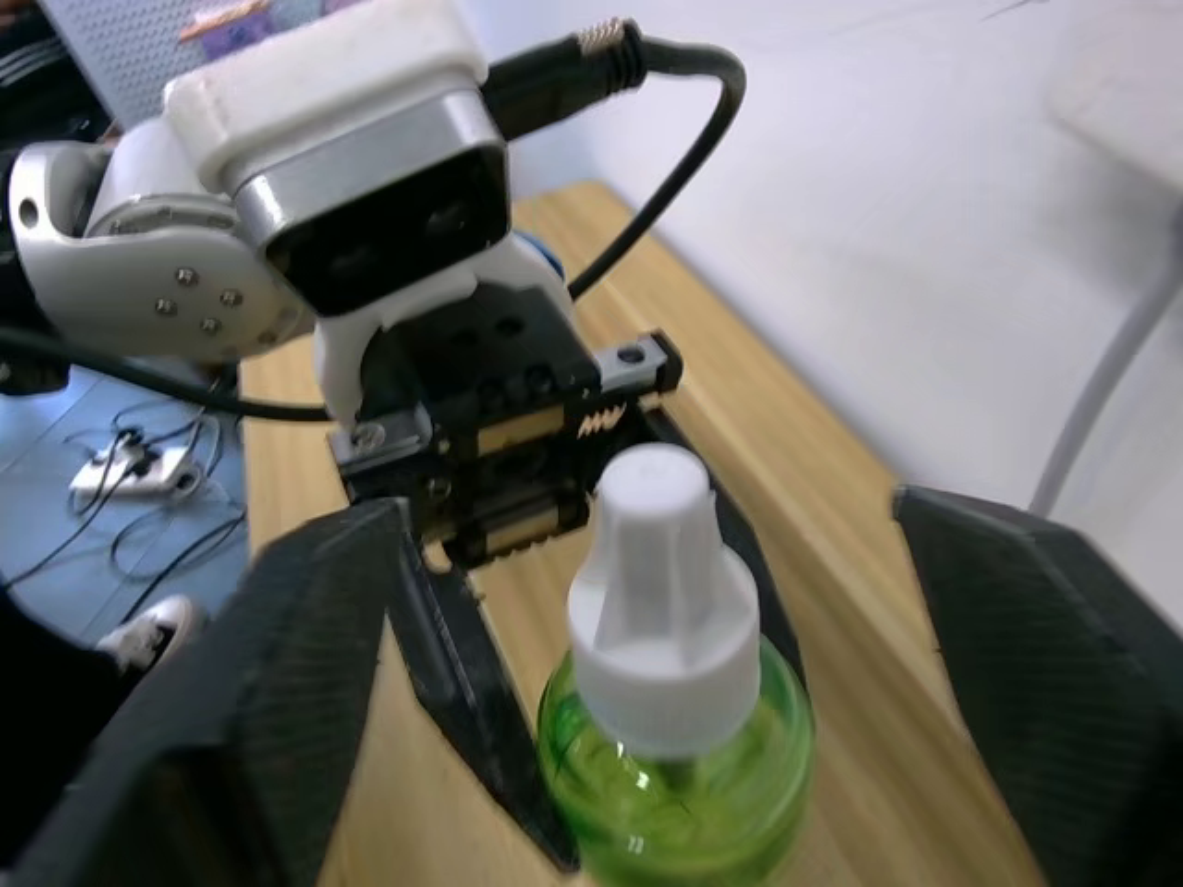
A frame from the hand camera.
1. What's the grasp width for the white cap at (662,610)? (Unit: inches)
A gripper closing on the white cap at (662,610) needs an opening of about 1 inch.
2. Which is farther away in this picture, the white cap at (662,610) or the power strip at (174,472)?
In this photo, of the white cap at (662,610) and the power strip at (174,472), the more distant one is the power strip.
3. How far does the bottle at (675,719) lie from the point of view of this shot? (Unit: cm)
The bottle at (675,719) sits 10 centimetres from the camera.
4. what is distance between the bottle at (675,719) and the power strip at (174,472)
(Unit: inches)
The segment joining the bottle at (675,719) and the power strip at (174,472) has a length of 58 inches.
